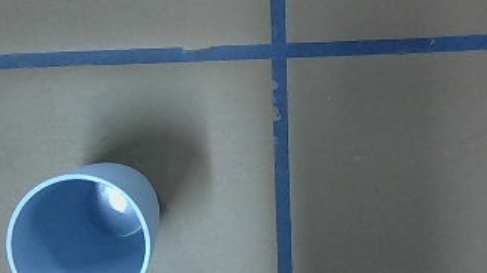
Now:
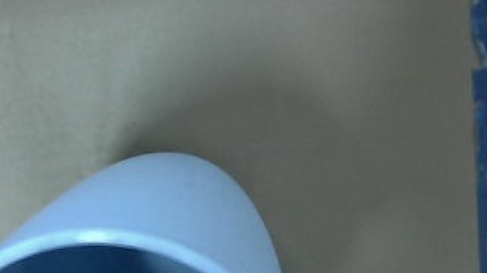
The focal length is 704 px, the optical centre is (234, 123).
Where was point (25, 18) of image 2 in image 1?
[56, 82]
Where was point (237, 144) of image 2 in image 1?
[157, 151]
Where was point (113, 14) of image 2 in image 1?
[99, 83]
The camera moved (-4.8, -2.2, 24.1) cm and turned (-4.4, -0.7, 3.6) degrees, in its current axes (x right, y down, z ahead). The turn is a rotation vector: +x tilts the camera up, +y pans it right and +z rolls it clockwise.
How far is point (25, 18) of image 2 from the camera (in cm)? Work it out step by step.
Same point in image 1: (56, 82)
Lens distortion: small
Without the rotation = (56, 82) rotated by (4.4, 0.7, -3.6) degrees = (60, 39)
Shift in x = 60 - 25 = 35 px
Pixels from centre = 60 - 234 = -174 px
Depth = (focal length × move right - pixels from centre × move ahead) / shift = (704 × (-4.8) - (-174) × 24.1) / 35 = (-3379.2 - (-4193.4)) / 35 = 814.2 / 35 = 23.3 cm
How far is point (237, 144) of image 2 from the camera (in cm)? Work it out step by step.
Same point in image 1: (157, 151)
Lens distortion: small
Without the rotation = (157, 151) rotated by (4.4, 0.7, -3.6) degrees = (166, 101)
Shift in x = 166 - 237 = -71 px
Pixels from centre = 166 - 234 = -68 px
Depth = (focal length × move right - pixels from centre × move ahead) / shift = (704 × (-4.8) - (-68) × 24.1) / (-71) = (-3379.2 - (-1638.8)) / (-71) = -1740.4 / (-71) = 24.5 cm
